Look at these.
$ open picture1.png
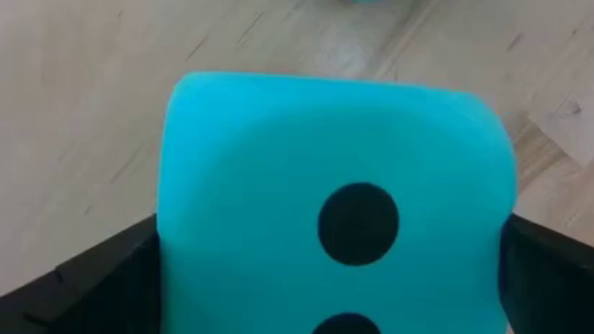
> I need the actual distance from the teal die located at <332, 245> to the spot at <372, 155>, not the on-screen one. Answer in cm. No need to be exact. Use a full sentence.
Taking depth into account, the teal die located at <332, 245> and the spot at <372, 155> are 2 cm apart.
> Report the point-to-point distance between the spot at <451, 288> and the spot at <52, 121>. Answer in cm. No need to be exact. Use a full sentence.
The straight-line distance between the spot at <451, 288> and the spot at <52, 121> is 14 cm.
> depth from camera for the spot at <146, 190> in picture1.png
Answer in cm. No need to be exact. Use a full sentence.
The spot at <146, 190> in picture1.png sits 17 cm from the camera.
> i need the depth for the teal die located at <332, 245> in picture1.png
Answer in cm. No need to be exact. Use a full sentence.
The photo places the teal die located at <332, 245> in picture1.png at a depth of 9 cm.
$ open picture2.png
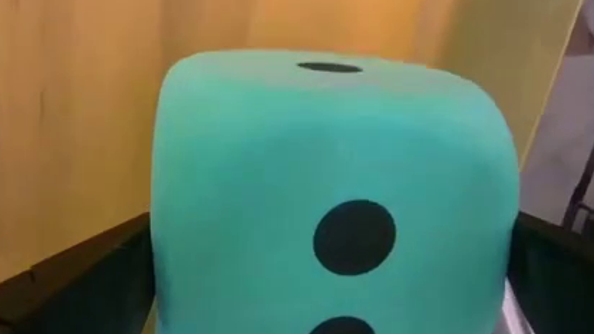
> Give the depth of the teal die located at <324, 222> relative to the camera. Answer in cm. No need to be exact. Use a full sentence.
In camera coordinates, the teal die located at <324, 222> has a depth of 9 cm.
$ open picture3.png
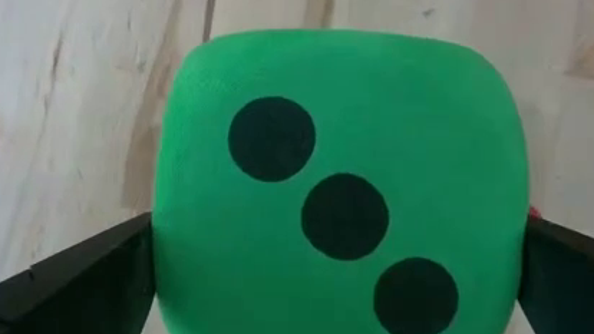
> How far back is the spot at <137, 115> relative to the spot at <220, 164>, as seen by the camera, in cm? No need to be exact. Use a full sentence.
Depth-wise, the spot at <137, 115> exceeds the spot at <220, 164> by 8 cm.
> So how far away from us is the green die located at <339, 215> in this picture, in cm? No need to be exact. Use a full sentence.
Seen from the camera, the green die located at <339, 215> lies at a depth of 9 cm.
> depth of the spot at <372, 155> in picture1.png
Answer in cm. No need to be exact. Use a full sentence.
The distance from the camera to the spot at <372, 155> in picture1.png is 9 cm.
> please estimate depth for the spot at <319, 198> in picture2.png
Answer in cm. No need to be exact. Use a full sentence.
The camera's distance to the spot at <319, 198> in picture2.png comes out to 9 cm.
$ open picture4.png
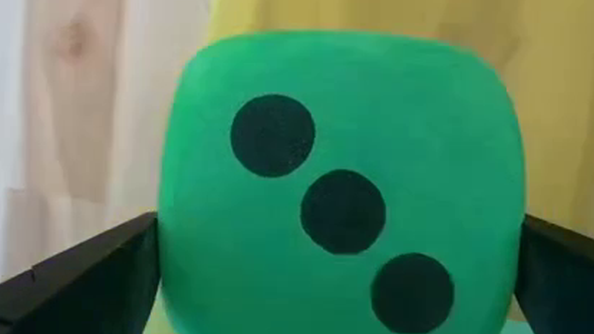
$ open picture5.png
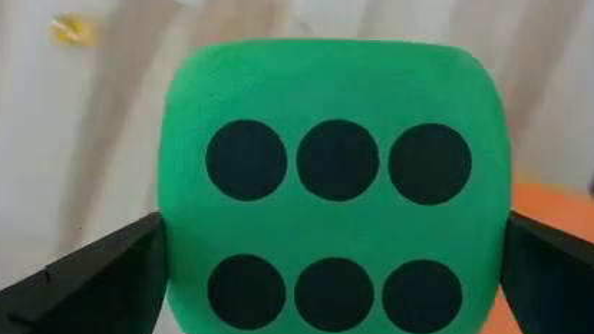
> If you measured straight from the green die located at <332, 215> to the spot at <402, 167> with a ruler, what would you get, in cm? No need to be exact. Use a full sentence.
The distance of the green die located at <332, 215> from the spot at <402, 167> is about 2 cm.
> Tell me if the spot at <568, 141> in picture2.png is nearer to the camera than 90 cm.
no
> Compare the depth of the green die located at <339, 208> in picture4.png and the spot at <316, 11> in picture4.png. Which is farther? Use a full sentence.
Between the green die located at <339, 208> in picture4.png and the spot at <316, 11> in picture4.png, the one lying at greater depth is the spot at <316, 11> in picture4.png.
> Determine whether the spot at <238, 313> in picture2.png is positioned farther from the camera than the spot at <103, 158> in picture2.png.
no
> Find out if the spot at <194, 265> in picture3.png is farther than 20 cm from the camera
no
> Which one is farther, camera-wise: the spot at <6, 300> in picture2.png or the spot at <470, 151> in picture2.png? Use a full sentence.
Between the spot at <470, 151> in picture2.png and the spot at <6, 300> in picture2.png, the one that lies farther from the camera is the spot at <470, 151> in picture2.png.
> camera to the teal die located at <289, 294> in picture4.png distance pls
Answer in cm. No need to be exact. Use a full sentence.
The scene depth at the teal die located at <289, 294> in picture4.png is 10 cm.
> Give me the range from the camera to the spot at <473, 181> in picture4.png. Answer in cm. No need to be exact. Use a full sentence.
From the lens, the spot at <473, 181> in picture4.png is about 9 cm away.
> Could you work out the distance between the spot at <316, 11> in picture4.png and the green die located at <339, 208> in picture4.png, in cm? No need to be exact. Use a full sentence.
The vector from the spot at <316, 11> in picture4.png to the green die located at <339, 208> in picture4.png has a length of 13 cm.
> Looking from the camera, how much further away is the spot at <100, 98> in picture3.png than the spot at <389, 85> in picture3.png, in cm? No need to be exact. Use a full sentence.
Depth-wise, the spot at <100, 98> in picture3.png exceeds the spot at <389, 85> in picture3.png by 8 cm.
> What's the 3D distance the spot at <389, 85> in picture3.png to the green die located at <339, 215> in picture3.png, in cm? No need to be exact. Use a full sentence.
A string stretched from the spot at <389, 85> in picture3.png to the green die located at <339, 215> in picture3.png would measure 3 cm.
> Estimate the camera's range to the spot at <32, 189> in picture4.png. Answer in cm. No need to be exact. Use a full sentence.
The photo places the spot at <32, 189> in picture4.png at a depth of 20 cm.
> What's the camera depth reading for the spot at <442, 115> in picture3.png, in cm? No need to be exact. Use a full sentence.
Along the camera's viewing axis, the spot at <442, 115> in picture3.png is 9 cm out.
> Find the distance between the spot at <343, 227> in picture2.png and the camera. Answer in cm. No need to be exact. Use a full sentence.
In camera coordinates, the spot at <343, 227> in picture2.png has a depth of 9 cm.
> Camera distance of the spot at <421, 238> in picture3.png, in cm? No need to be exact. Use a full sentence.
The camera sees the spot at <421, 238> in picture3.png at a depth of 9 cm.
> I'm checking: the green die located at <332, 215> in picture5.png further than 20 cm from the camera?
no
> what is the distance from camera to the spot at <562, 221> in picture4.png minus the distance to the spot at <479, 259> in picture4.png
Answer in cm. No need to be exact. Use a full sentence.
The depth of the spot at <562, 221> in picture4.png exceeds that of the spot at <479, 259> in picture4.png by 12 cm.
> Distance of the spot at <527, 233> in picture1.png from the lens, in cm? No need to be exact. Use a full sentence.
The distance from the camera to the spot at <527, 233> in picture1.png is 9 cm.
